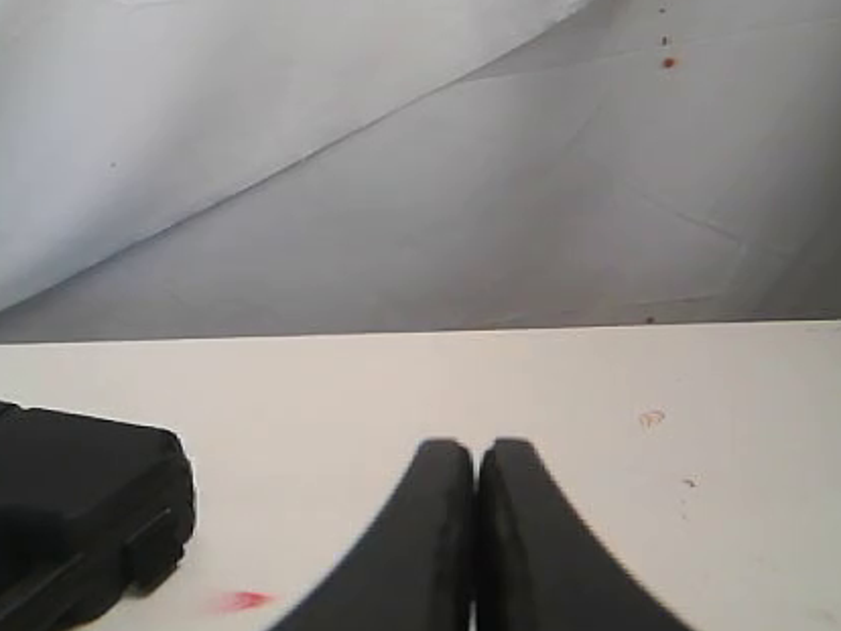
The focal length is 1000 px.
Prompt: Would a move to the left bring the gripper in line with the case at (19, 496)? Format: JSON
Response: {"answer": true}

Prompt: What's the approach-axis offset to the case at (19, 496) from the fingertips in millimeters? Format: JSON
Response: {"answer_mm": 279}

